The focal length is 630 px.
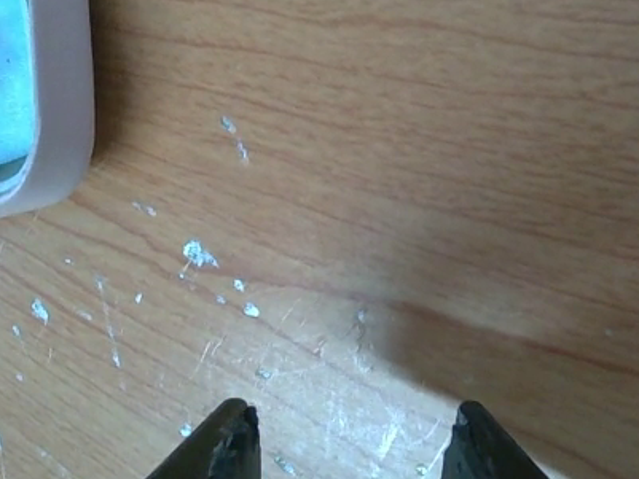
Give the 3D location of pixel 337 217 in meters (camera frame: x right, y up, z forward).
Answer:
(0.003, 0.004, 0.111)

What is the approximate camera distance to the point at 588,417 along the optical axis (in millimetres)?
93

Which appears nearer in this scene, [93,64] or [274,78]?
[274,78]

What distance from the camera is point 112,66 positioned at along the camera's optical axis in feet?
0.44

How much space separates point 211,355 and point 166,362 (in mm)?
13

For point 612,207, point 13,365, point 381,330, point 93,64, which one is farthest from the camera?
point 13,365

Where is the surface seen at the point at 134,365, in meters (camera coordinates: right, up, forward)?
(-0.042, -0.028, 0.144)

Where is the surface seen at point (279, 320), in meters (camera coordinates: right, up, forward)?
(-0.008, -0.015, 0.121)

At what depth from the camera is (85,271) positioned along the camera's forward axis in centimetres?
14.8

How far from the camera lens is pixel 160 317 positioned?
137 mm

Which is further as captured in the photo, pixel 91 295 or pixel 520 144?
pixel 91 295

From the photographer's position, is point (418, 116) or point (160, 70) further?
point (160, 70)

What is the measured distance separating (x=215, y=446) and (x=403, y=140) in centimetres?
5.5

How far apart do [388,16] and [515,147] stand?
0.03 m

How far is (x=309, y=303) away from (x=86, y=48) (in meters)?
0.07

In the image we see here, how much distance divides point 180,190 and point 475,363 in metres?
0.07

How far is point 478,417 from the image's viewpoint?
0.284ft

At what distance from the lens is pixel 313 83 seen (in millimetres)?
109

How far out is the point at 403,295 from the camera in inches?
4.19

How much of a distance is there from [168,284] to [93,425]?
1.83 inches

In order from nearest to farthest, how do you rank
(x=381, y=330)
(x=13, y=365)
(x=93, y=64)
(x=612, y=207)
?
1. (x=612, y=207)
2. (x=381, y=330)
3. (x=93, y=64)
4. (x=13, y=365)

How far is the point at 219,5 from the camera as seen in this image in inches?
4.61

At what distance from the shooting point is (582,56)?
8.6 cm
